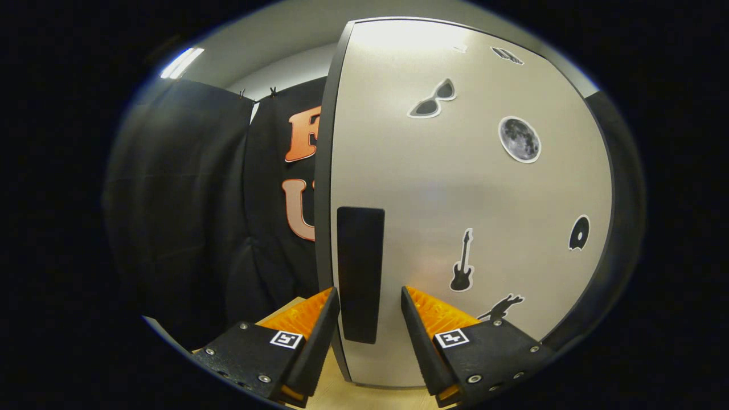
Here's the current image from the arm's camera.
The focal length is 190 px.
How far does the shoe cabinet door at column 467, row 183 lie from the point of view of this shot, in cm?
11.8 cm
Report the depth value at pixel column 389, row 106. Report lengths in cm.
12.3 cm
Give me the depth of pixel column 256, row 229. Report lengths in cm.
86.8 cm
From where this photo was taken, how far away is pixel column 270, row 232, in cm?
85.4 cm
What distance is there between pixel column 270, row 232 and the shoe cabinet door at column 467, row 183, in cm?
94.7 cm
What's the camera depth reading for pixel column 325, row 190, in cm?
13.8 cm
